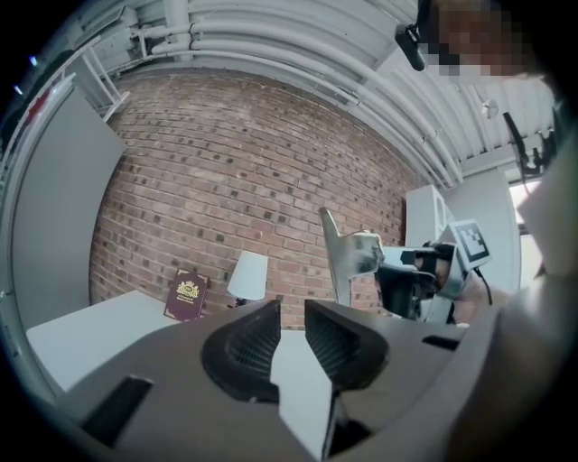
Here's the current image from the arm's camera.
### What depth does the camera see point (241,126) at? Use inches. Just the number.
27.5

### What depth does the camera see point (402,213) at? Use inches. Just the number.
40.9

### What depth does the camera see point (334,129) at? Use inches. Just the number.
35.5

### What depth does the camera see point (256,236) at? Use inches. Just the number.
26.5

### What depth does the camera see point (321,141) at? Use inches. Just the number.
33.4

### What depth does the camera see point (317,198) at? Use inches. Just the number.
31.2

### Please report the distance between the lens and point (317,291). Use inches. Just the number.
29.2

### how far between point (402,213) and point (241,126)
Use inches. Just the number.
57.6

